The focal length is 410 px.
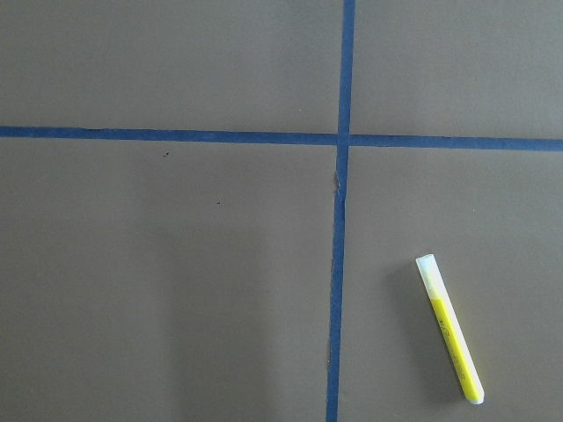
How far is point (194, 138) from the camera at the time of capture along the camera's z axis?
36.9cm

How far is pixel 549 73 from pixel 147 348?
43.2 cm

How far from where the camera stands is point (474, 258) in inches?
14.01

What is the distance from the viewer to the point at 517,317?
0.354 meters

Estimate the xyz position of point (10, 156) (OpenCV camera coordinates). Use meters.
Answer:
(-0.255, -0.050, 0.379)

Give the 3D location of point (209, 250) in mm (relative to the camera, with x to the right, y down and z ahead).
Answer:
(-66, 37, 369)

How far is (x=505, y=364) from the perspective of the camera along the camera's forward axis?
35.5cm

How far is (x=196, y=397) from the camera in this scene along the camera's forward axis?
0.372 m

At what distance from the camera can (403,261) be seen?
0.359 meters

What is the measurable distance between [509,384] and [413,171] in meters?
0.205

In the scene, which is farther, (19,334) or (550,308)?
(19,334)

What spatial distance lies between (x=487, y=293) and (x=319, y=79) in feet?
0.784

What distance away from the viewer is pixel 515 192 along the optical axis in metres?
0.353

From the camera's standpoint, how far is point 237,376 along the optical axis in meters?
0.370

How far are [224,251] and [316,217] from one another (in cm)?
8.8

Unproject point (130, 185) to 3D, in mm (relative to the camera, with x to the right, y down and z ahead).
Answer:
(-139, -22, 373)

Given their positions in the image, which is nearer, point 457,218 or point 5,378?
point 457,218

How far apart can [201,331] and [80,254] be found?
0.133 m

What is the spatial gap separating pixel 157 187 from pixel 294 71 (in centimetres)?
16.2

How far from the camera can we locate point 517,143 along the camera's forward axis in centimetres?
35.2
